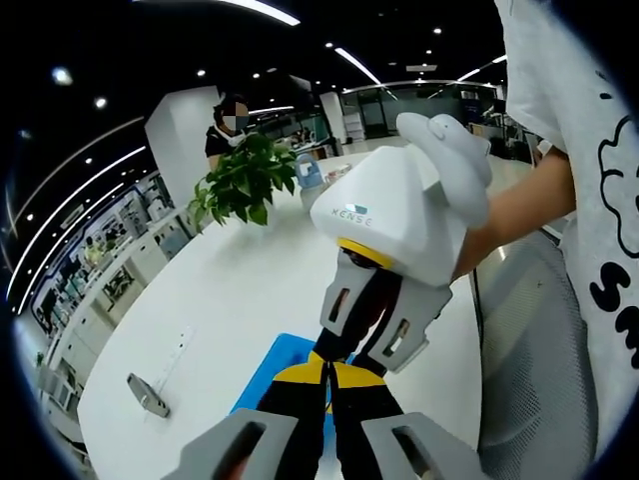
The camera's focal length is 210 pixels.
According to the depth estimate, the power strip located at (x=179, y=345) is 38 cm from the camera.
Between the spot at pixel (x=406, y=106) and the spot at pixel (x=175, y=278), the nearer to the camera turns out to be the spot at pixel (x=175, y=278).
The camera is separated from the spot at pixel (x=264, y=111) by 409 cm.
